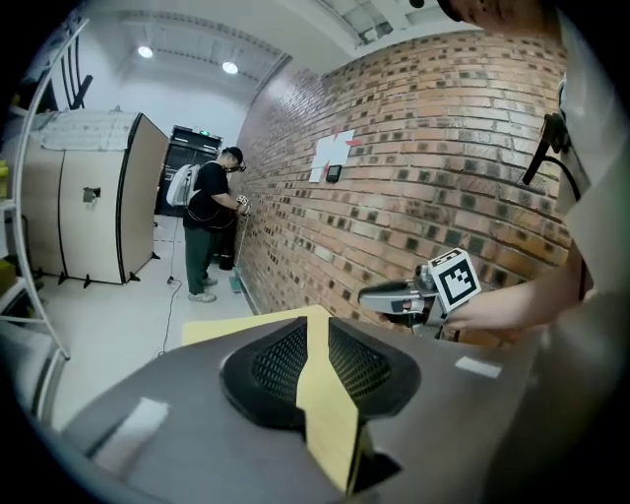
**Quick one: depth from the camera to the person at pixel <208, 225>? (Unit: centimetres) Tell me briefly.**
Estimated at 116.0 cm.

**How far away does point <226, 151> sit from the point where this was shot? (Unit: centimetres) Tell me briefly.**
Somewhere near 119.1 cm.

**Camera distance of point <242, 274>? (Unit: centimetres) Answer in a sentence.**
Point <242, 274> sits about 186.1 cm away.

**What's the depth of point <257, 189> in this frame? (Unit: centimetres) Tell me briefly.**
169.3 cm or so.

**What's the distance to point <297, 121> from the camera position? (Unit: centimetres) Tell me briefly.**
About 112.8 cm from the camera.

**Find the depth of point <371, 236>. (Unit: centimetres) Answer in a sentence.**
The camera is 57.8 cm from point <371, 236>.

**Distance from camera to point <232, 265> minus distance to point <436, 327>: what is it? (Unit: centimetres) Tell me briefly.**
Roughly 207.1 cm farther from the camera.

